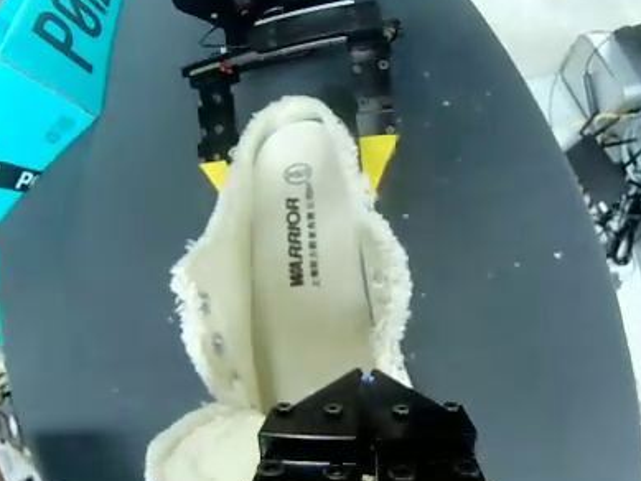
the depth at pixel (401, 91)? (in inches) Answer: 8.8
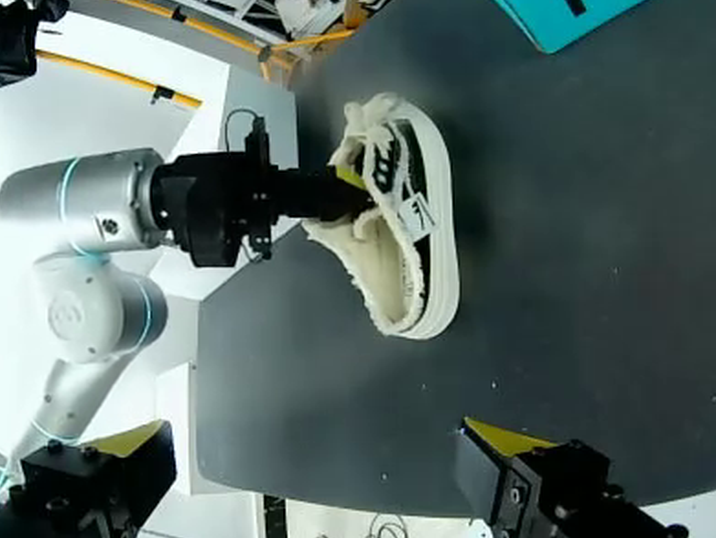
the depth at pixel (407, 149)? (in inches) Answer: 13.5
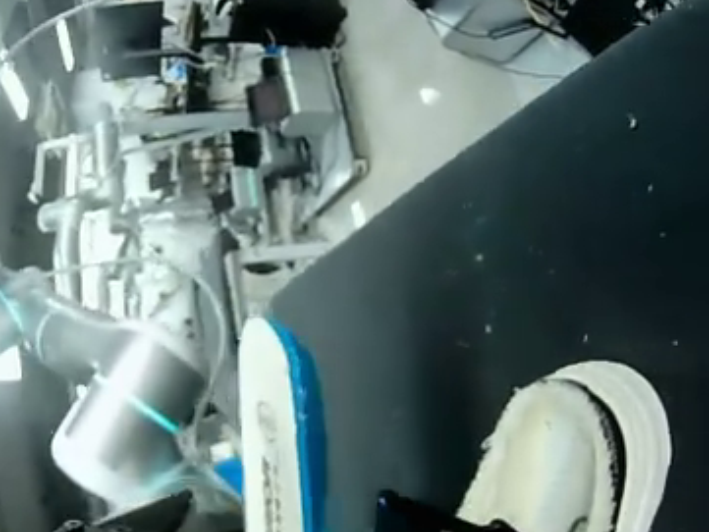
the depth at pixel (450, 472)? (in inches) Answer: 10.9
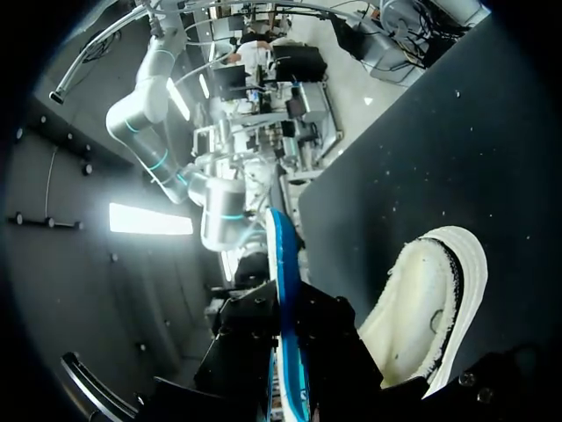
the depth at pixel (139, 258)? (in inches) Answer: 87.5
